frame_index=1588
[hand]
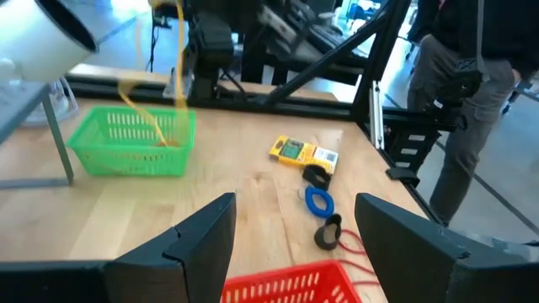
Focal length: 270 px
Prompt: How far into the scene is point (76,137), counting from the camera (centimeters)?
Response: 35

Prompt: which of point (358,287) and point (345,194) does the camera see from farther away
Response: point (345,194)

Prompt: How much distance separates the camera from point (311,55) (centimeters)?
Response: 88

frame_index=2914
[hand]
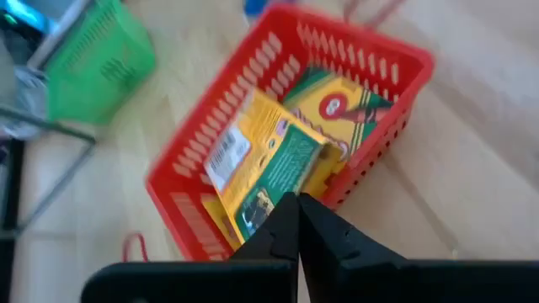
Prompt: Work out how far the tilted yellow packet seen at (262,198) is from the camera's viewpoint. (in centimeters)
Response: 15

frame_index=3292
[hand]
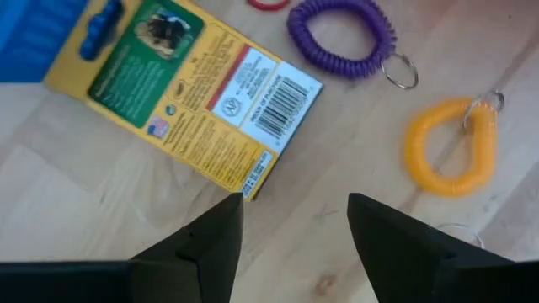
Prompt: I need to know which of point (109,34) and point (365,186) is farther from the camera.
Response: point (365,186)

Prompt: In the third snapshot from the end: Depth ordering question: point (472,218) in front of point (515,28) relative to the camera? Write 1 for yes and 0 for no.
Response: 0

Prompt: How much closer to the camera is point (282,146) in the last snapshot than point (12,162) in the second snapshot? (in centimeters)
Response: 35

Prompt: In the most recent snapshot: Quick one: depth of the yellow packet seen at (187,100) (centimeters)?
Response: 13

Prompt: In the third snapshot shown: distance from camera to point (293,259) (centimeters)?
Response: 15

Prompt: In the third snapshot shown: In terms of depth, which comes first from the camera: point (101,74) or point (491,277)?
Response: point (491,277)

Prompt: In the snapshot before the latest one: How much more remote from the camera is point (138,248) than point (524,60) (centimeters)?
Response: 12

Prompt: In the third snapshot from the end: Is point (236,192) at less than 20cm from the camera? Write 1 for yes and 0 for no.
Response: 0

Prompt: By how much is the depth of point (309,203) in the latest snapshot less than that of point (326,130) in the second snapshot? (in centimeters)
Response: 3

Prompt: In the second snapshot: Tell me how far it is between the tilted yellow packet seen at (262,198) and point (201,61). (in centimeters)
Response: 20

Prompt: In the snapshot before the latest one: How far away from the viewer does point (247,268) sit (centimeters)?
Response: 3

